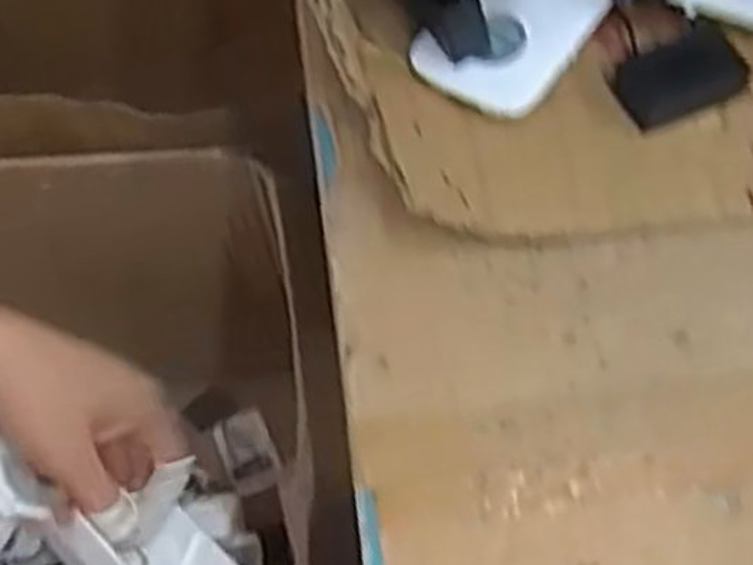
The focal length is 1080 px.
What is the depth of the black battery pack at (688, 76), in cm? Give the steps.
Edge pixels: (620, 106), (737, 49)
True size ~ 5.4 cm
Size in pixels = sqrt((737 - 620)**2 + (106 - 49)**2) = 130 px
Distance from the camera = focal length * true size / size in pixels = 1080 * 5.4 / 130 = 44.9 cm
